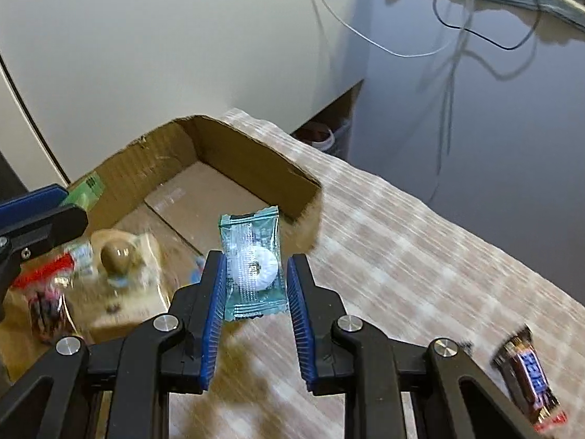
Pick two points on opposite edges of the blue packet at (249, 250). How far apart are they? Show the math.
Physical size: about 4.0 cm
Edges: (246, 214), (257, 316)
Apparent size = sqrt((257 - 246)^2 + (316 - 214)^2) = 103 px
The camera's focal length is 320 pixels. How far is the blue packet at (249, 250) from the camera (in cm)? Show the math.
Depth = focal length * physical size / apparent size = 320 * 4.0 / 103 = 12.4 cm
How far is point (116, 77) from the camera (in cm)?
28.9
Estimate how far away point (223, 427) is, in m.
0.165
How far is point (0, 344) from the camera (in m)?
0.147
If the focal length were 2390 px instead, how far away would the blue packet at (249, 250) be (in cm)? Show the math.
Depth = focal length * physical size / apparent size = 2390 * 4.0 / 103 = 92.8 cm
